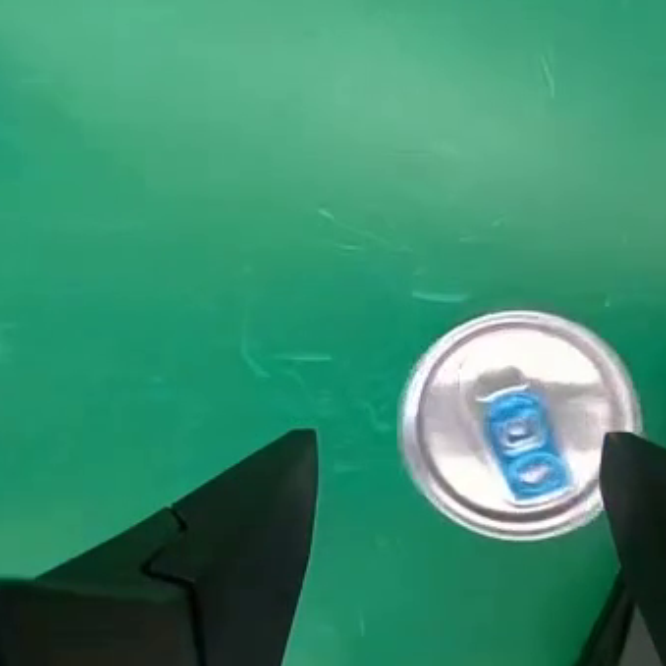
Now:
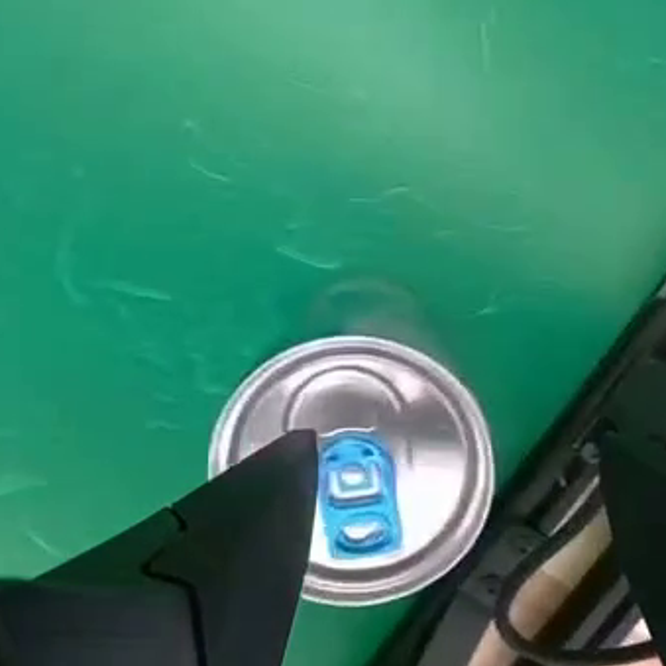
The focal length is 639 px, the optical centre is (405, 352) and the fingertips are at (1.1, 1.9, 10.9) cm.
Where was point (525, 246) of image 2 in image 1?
[625, 244]
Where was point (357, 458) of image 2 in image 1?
[517, 412]
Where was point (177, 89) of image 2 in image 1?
[305, 185]
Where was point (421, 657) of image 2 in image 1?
[624, 641]
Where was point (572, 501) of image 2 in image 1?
out of view
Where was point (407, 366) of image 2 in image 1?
[539, 330]
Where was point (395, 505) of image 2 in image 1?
[553, 452]
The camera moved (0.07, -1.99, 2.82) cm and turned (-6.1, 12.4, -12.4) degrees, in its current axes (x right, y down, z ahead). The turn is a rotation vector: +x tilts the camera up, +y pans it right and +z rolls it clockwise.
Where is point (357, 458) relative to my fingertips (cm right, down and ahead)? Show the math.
In image 1: (517, 412)
Lens distortion: small
Without the rotation = (517, 412) rotated by (6.1, -12.4, 12.4) degrees = (370, 351)
Shift in y = 351 − 458 = -107 px
Pixels from centre = 351 − 352 = -1 px
Depth = (focal length × move down − pixels from centre × move ahead) / shift = (639 × (-1.99) − (-1) × 2.82) / (-107) = (-1271.61 − (-2.82)) / (-107) = -1268.79 / (-107) = 11.9 cm
Right of the camera = (x − centre x) × depth / focal length = (357 − 405) × 11.9 / 639 = -0.9 cm
Down from the camera = (y − centre y) × depth / focal length = (458 − 352) × 11.9 / 639 = 2.0 cm
Offset = (right, down, depth) − fingertips = (-0.9, 2.0, 11.9) − (1.1, 1.9, 10.9) = (-2.0, 0.1, 1.0) cm
Is that point where the fingertips would close? maybe
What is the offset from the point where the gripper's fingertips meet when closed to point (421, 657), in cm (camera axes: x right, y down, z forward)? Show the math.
In image 1: (624, 641)
Lens distortion: small
Without the rotation = (624, 641) rotated by (6.1, -12.4, 12.4) degrees = (419, 576)
Shift in y = 576 − 657 = -81 px
Pixels from centre = 576 − 352 = 224 px
Depth = (focal length × move down − pixels from centre × move ahead) / shift = (639 × (-1.99) − 224 × 2.82) / (-81) = (-1271.61 − 631.68) / (-81) = -1903.29 / (-81) = 23.5 cm
Right of the camera = (x − centre x) × depth / focal length = (421 − 405) × 23.5 / 639 = 0.6 cm
Down from the camera = (y − centre y) × depth / focal length = (657 − 352) × 23.5 / 639 = 11.2 cm
Offset = (right, down, depth) − fingertips = (0.6, 11.2, 23.5) − (1.1, 1.9, 10.9) = (-0.5, 9.3, 12.6) cm
Is that point where the fingertips would close? no
